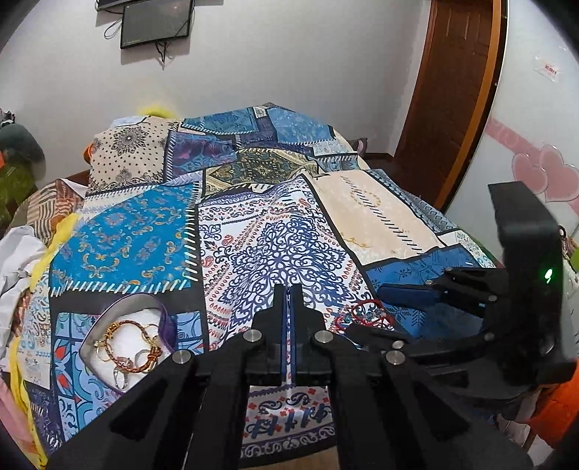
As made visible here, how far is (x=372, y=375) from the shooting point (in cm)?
6.2

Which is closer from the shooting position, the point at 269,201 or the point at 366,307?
the point at 366,307

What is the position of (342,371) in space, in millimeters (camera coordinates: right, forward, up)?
(17, 61, -43)

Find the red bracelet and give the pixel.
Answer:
[364,315]

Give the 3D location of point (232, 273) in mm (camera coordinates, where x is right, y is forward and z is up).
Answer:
(-61, 239, -41)

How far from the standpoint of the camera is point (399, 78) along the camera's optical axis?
153.9 cm

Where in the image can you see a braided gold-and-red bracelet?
(139, 346)

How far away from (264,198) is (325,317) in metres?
0.206

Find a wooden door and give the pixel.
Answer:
(452, 91)

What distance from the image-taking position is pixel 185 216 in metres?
0.296

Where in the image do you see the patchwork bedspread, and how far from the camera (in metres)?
(281, 224), 0.251 metres

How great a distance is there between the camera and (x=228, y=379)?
0.057m

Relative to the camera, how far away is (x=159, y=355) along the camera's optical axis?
14.3 centimetres

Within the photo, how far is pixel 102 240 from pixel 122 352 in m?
0.169

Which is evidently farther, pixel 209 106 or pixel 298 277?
pixel 209 106

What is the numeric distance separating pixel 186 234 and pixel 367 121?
200.5cm

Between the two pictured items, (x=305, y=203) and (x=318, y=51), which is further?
(x=318, y=51)

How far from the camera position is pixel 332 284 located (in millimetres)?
200

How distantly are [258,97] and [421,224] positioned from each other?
1.393m

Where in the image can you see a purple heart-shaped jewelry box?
[102, 324]

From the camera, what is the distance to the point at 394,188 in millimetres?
397

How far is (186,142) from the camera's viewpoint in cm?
54.4
